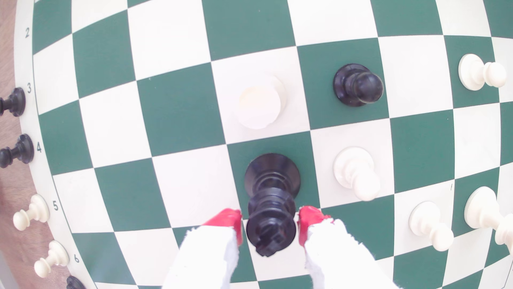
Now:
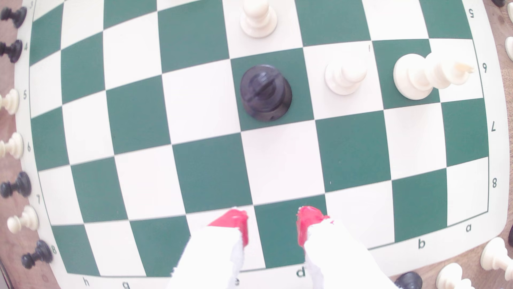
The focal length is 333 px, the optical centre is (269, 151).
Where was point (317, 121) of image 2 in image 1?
[395, 256]
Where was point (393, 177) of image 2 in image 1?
[443, 284]
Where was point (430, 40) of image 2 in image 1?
[501, 167]
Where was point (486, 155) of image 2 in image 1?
out of view
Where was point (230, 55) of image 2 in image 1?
[321, 203]
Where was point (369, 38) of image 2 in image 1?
[454, 176]
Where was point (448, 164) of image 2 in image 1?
[485, 266]
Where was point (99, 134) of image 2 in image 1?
[170, 266]
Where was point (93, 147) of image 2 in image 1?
[164, 275]
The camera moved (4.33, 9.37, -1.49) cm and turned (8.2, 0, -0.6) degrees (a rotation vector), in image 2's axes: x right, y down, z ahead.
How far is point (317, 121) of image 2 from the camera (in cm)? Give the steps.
Same point in image 1: (395, 256)
Lens distortion: too large to triangulate
Estimated depth ~ 16.2 cm
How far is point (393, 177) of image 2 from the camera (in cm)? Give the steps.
Same point in image 1: (443, 284)
Lens distortion: too large to triangulate
Estimated depth ~ 16.4 cm
